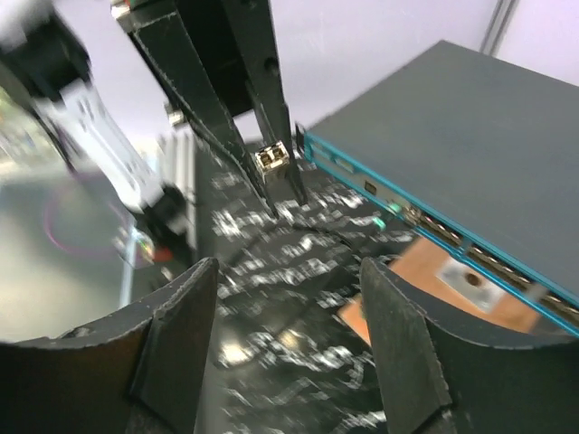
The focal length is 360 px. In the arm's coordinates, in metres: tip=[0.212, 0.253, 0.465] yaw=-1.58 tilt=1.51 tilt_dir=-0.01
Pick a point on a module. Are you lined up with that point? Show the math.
Module: pixel (461, 145)
Going straight down, the gripper lands at: (298, 421)
Offset right in the picture ≈ 0.183 m
Offset up in the picture ≈ 0.222 m
Picture right, in the arm's axes = (cos(yaw), sin(yaw)) = (cos(-1.58), sin(-1.58)) = (-0.009, -1.000)
Picture up, in the arm's axes = (-sin(yaw), cos(yaw)) = (1.000, -0.009)
Move = offset right · picture right + offset up · picture up = 0.183 · (-0.009, -1.000) + 0.222 · (1.000, -0.009) = (0.220, -0.185) m
Target = tip + move = (0.212, 0.253) + (0.220, -0.185) = (0.432, 0.068) m
Length of the move = √(0.220² + (-0.185)²) = 0.287 m
Lined up (within 0.02 m)? 0.287 ≥ 0.02, so no
